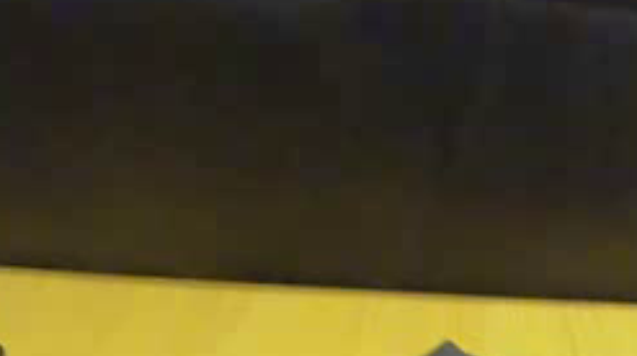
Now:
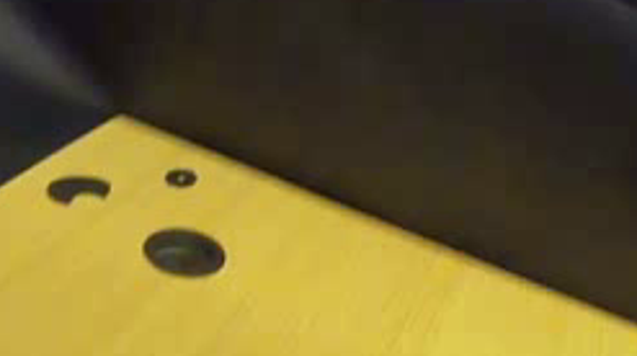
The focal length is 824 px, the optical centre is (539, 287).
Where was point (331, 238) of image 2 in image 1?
[111, 308]
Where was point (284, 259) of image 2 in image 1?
[63, 340]
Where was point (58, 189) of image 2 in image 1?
out of view
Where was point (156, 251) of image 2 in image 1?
out of view
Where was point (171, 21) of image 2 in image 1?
out of view
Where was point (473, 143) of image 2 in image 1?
[171, 165]
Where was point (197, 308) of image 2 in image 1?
out of view
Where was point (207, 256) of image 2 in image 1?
out of view
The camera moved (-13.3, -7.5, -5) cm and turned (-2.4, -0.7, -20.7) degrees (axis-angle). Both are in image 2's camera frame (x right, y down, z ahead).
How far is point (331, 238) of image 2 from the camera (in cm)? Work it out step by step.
Match in image 1: (111, 308)
Lens distortion: too large to triangulate
Depth by eye ≈ 58.1 cm
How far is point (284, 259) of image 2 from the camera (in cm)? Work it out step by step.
Match in image 1: (63, 340)
Lens distortion: too large to triangulate
Depth by eye ≈ 54.1 cm
